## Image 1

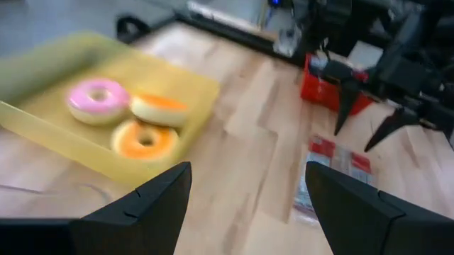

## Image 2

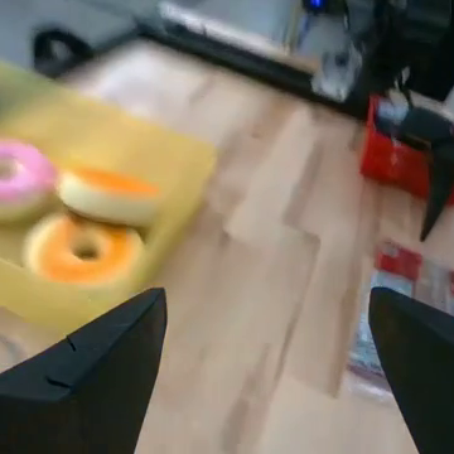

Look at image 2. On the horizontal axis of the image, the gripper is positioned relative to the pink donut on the right.
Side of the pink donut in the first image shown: left.
